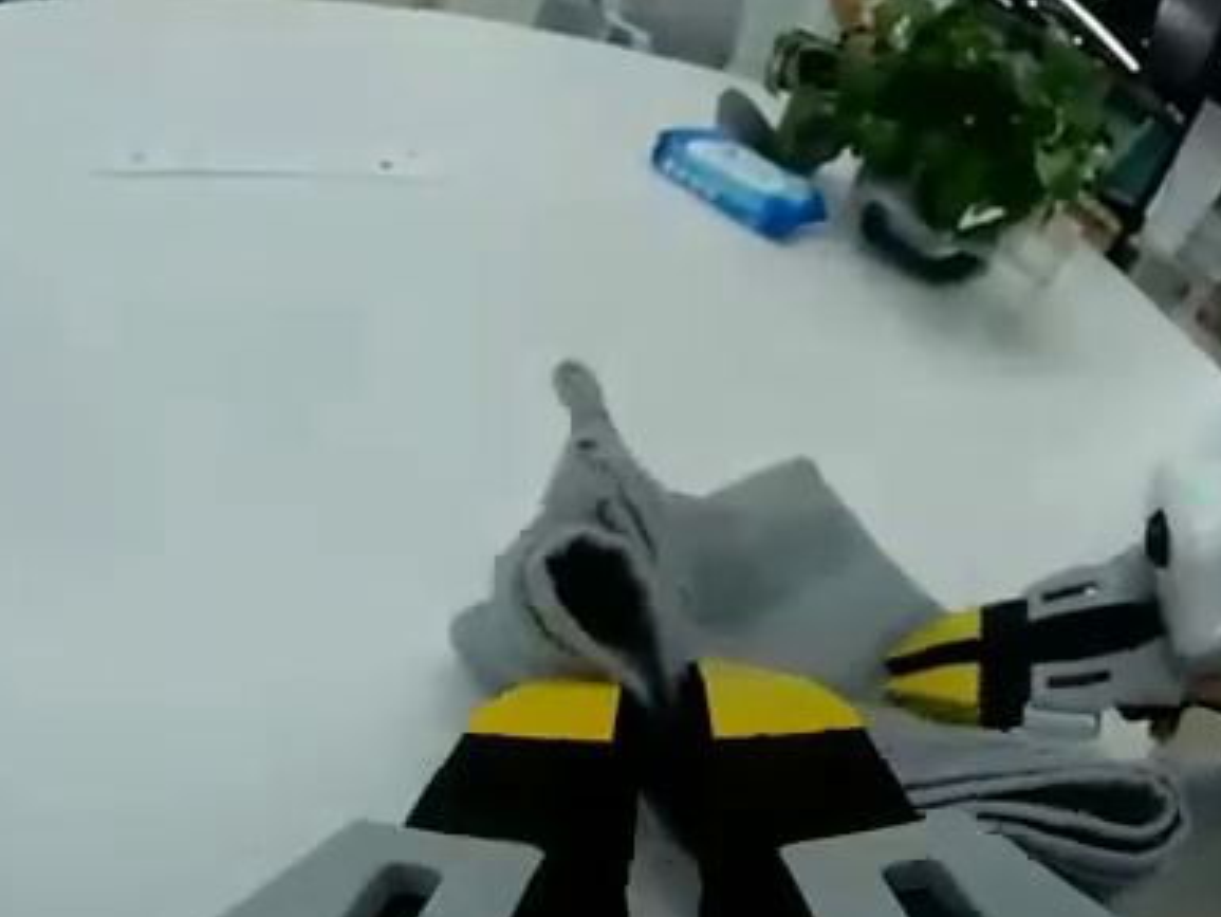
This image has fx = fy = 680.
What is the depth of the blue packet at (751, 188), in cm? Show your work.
True size ~ 18.0 cm
Edges: (661, 137), (818, 227)
Size in pixels = sqrt((818 - 661)**2 + (227 - 137)**2) = 181 px
Distance = focal length * true size / size in pixels = 680 * 18.0 / 181 = 67.6 cm
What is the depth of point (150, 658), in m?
0.170
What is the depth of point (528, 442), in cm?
31.6
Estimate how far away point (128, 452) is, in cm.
22.2
